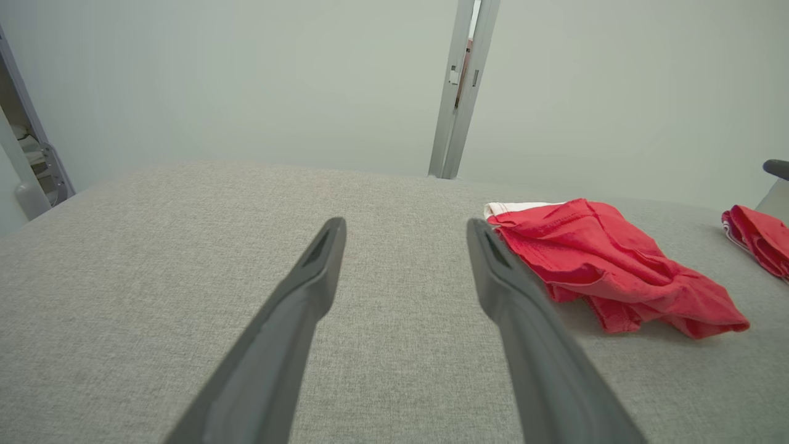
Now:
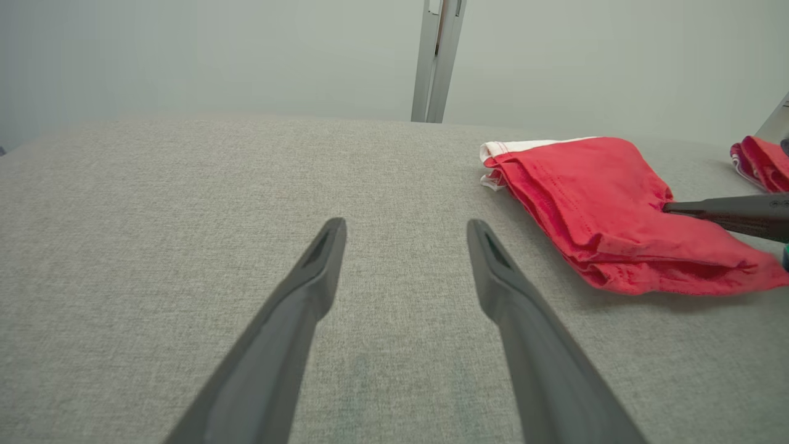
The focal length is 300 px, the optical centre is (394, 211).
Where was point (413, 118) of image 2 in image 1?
[430, 175]
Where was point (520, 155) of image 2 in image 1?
[517, 214]
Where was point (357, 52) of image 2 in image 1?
[385, 112]
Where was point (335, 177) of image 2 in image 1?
[362, 226]
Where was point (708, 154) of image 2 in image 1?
[702, 219]
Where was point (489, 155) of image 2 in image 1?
[492, 214]
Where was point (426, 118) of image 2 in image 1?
[442, 175]
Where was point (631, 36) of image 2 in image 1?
[634, 105]
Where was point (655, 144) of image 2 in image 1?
[651, 208]
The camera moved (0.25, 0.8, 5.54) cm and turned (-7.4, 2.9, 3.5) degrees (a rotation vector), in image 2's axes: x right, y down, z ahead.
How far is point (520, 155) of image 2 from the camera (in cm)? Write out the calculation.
Match in image 1: (517, 214)
Lens distortion: small
Corrected for the turn = (517, 214) rotated by (7.4, -2.9, -3.5) degrees = (499, 168)
Shift in x = 499 − 520 = -21 px
Pixels from centre = 499 − 394 = 105 px
Depth = (focal length × move right − pixels from centre × move ahead) / shift = (300 × 0.25 − 105 × 5.54) / (-21) = (75 − 581.7) / (-21) = -506.7 / (-21) = 24.1 cm
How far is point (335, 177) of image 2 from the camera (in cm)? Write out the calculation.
Match in image 1: (362, 226)
Lens distortion: small
Corrected for the turn = (362, 226) rotated by (7.4, -2.9, -3.5) degrees = (346, 190)
Shift in y = 190 − 177 = 13 px
Pixels from centre = 190 − 211 = -21 px
Depth = (focal length × move down − pixels from centre × move ahead) / shift = (300 × 0.8 − (-21) × 5.54) / 13 = (240 − (-116.34)) / 13 = 356.34 / 13 = 27.4 cm
